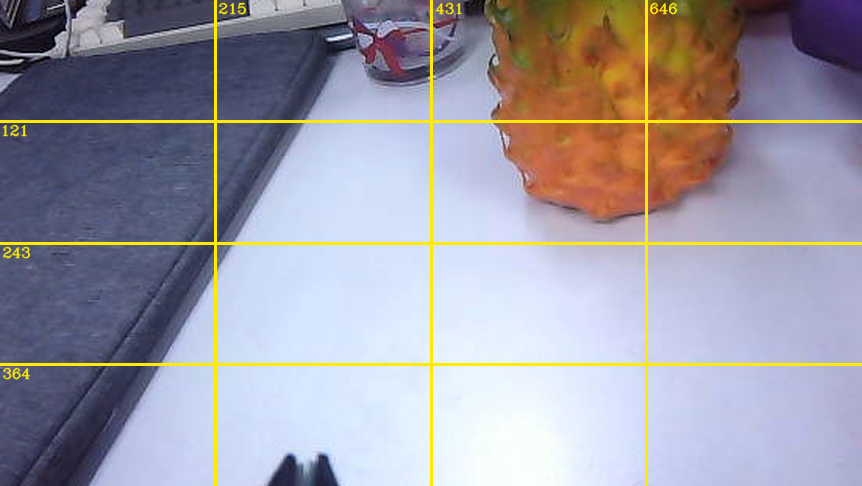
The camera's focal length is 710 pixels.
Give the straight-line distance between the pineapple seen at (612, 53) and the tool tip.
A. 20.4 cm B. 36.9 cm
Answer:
A. 20.4 cm
